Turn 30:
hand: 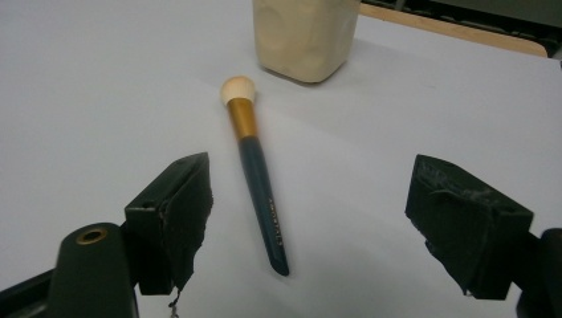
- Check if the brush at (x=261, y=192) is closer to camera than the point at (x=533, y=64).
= yes
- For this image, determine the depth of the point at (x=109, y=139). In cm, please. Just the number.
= 23.0
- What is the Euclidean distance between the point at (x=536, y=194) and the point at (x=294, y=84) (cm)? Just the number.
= 21.0
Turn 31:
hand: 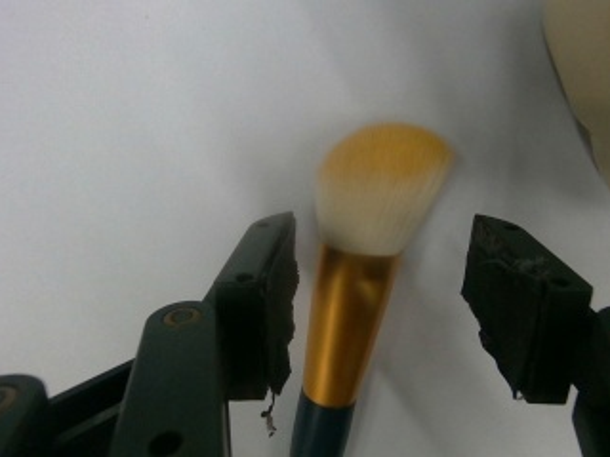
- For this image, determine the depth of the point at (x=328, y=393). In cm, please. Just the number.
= 11.4
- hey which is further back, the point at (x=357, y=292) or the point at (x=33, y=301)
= point at (x=33, y=301)
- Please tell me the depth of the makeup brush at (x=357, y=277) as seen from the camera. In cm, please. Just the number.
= 10.6
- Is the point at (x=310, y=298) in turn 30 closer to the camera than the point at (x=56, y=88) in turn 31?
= no
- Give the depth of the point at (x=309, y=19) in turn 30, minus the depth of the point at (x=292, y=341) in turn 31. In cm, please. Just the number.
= 9.8
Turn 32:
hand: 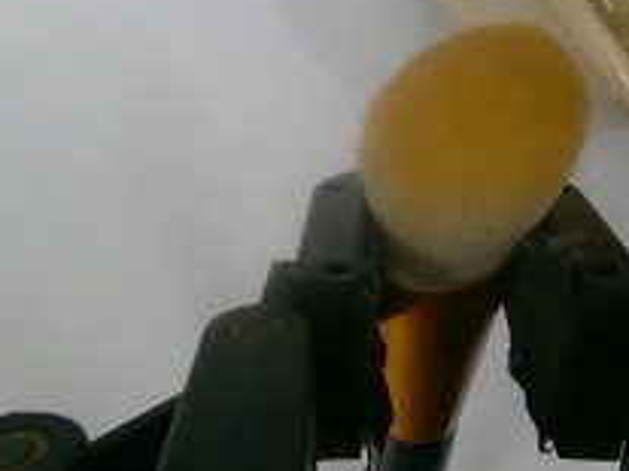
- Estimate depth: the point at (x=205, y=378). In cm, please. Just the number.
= 6.7
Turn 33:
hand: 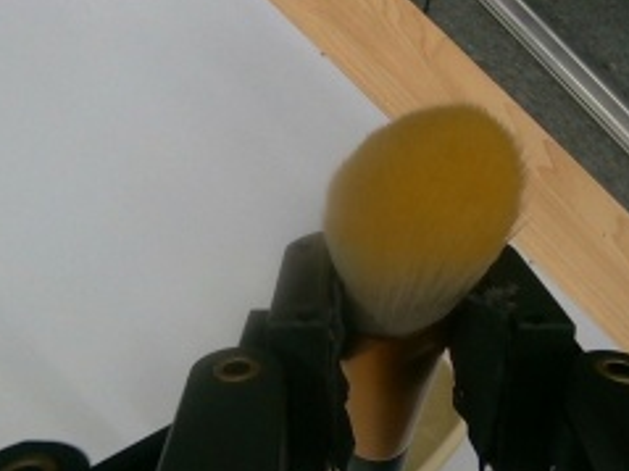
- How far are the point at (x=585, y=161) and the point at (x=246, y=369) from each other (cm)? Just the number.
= 125.2
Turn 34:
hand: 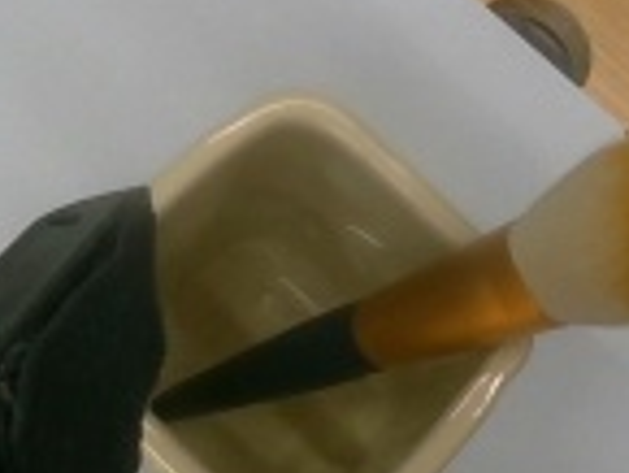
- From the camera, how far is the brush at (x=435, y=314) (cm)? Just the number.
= 19.1
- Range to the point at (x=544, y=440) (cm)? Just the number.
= 30.4
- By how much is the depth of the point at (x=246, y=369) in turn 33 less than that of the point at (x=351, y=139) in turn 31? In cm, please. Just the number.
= 3.5
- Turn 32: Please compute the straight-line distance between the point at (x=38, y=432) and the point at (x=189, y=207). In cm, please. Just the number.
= 18.9
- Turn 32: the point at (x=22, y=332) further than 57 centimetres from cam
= no
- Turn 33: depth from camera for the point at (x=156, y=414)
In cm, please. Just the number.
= 32.2
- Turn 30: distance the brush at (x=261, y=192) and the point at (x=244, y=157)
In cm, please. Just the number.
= 3.1
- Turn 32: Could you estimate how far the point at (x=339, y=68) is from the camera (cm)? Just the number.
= 23.8
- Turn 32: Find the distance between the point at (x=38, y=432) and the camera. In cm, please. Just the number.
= 6.5
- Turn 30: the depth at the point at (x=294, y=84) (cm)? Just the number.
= 28.4
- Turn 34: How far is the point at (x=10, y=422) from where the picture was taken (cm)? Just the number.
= 6.9
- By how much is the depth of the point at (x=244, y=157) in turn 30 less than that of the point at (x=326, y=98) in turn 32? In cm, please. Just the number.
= 3.8
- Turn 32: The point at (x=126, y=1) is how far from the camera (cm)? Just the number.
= 23.9
